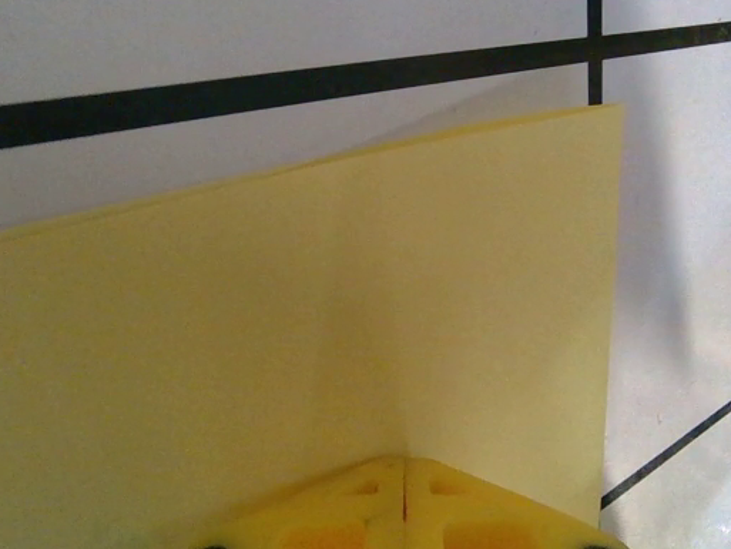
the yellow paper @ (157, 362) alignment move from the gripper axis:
29 mm to the left, 33 mm up
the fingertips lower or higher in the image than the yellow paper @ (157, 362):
lower
